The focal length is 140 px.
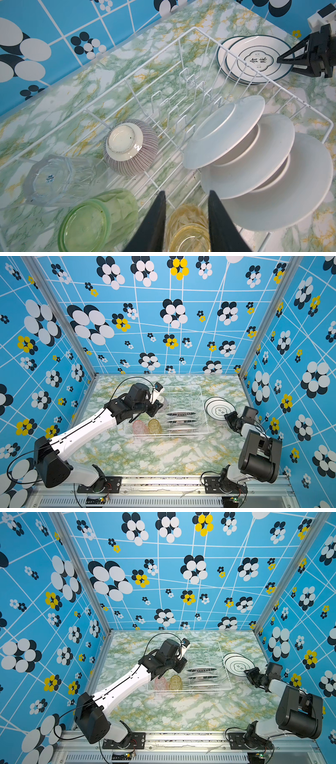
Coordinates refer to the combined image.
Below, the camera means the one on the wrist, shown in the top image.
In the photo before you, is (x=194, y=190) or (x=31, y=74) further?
(x=31, y=74)

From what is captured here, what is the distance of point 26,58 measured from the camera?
39.3cm

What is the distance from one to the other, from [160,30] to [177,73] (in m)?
0.186

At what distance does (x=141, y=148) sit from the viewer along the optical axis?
0.915ft

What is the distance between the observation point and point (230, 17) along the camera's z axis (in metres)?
0.472

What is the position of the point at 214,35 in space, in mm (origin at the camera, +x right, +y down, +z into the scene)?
(159, -291, 449)

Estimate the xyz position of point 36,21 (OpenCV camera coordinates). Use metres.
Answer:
(-0.301, -0.226, 0.357)

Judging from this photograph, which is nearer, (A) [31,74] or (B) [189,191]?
(B) [189,191]

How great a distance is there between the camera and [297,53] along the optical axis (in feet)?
1.052

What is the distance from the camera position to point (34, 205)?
22.3cm

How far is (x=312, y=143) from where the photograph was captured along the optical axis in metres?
0.178

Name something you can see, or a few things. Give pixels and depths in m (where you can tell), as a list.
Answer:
- green tumbler (97, 220): 0.206 m
- amber tumbler (188, 231): 0.189 m
- top plate (257, 59): 0.385 m
- striped bowl (130, 147): 0.265 m
- clear tumbler (56, 181)

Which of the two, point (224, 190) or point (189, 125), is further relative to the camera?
point (189, 125)

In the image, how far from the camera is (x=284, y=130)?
0.571ft

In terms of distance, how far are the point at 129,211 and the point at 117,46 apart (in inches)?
18.43

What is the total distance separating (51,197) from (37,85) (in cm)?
36.2

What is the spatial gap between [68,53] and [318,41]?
0.627 meters

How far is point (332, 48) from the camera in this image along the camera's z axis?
0.767ft
